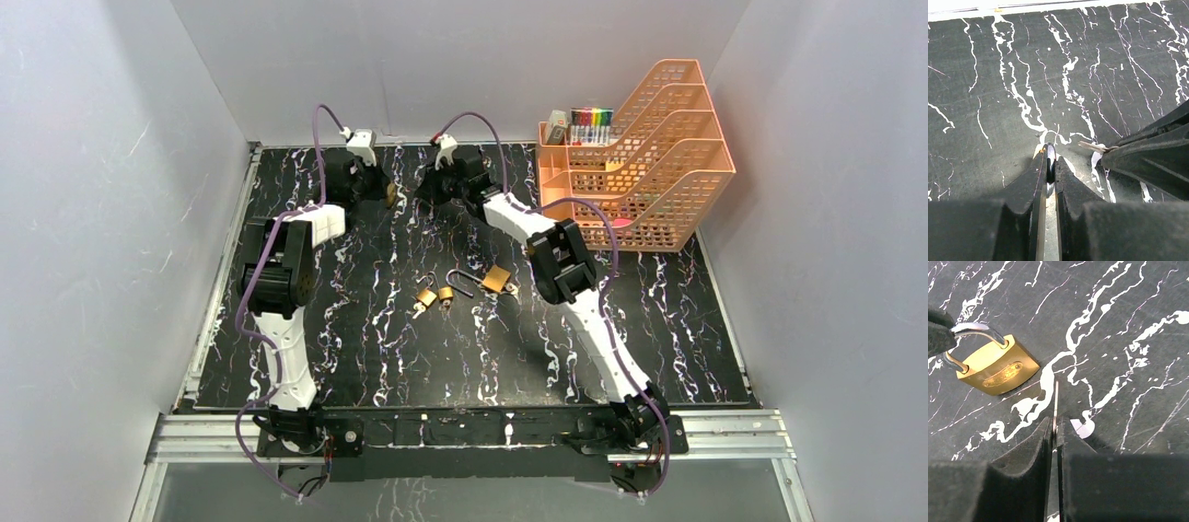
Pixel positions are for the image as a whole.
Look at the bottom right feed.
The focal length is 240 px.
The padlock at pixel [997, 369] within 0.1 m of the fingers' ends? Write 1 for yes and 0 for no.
1

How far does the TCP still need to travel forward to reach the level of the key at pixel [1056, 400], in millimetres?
26 mm

